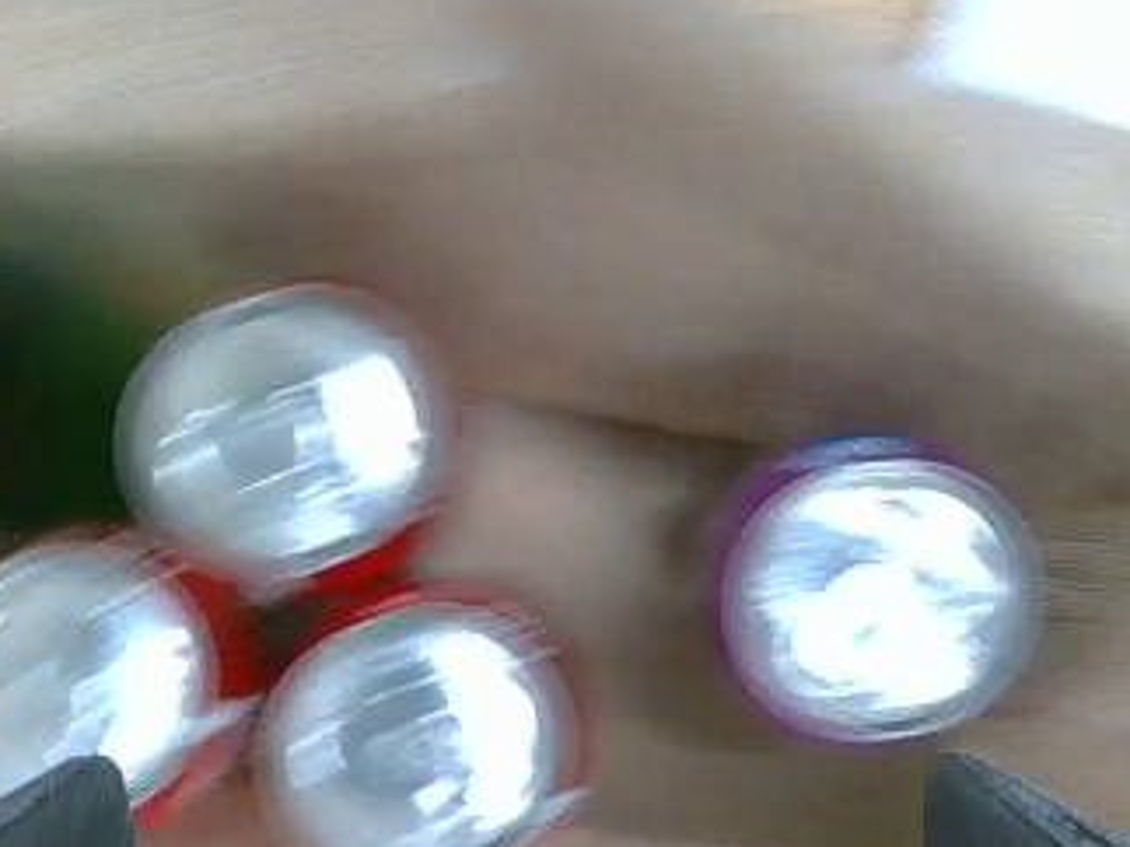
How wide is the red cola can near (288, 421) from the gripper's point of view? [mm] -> 64
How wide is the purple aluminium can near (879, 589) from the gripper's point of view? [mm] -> 63
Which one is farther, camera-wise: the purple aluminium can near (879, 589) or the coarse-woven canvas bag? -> purple aluminium can
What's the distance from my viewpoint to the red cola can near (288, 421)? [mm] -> 260
